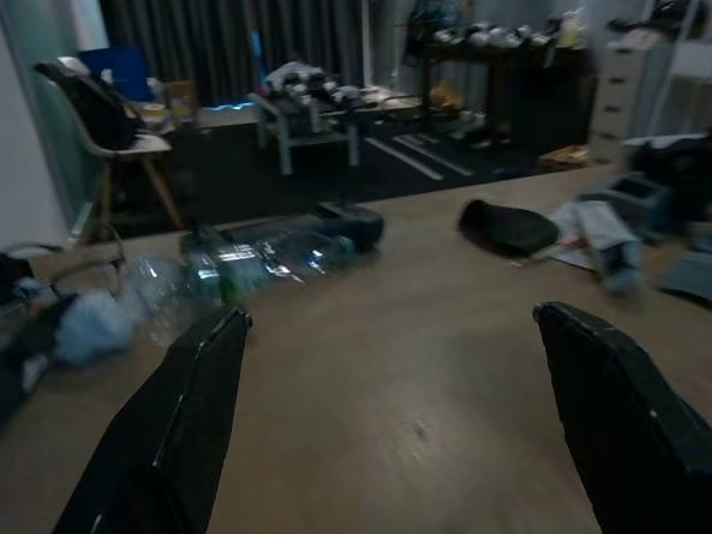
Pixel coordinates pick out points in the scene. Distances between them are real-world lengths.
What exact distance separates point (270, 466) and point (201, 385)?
22.1 cm

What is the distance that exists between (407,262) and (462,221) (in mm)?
109

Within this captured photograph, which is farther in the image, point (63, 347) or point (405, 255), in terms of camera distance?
point (405, 255)

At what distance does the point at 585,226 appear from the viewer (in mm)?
503

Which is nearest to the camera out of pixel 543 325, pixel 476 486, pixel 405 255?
pixel 543 325

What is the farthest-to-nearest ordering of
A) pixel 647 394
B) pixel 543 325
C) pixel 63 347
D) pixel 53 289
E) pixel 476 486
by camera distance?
pixel 53 289, pixel 63 347, pixel 476 486, pixel 543 325, pixel 647 394

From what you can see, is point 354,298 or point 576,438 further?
point 354,298

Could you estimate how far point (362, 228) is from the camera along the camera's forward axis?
50.7 centimetres

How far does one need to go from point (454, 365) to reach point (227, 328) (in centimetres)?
28.0

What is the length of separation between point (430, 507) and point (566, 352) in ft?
0.620

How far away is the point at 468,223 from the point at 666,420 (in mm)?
511

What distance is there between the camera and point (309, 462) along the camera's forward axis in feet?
0.927

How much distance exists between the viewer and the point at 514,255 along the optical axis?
20.10 inches

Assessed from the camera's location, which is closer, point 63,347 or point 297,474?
point 297,474

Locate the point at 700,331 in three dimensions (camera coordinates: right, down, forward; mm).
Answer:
(267, 50, 381)

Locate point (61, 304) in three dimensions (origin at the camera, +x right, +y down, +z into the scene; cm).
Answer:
(-23.1, 2.9, 39.1)

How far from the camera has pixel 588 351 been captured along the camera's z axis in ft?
0.290

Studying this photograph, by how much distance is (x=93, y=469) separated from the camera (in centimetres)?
6.6

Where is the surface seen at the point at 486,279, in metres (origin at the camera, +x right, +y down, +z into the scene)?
(0.124, 0.011, 0.467)

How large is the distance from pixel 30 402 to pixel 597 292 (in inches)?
17.77

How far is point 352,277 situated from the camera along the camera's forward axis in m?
0.477

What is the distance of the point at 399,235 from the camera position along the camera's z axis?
0.564 metres

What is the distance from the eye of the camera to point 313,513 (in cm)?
25.3
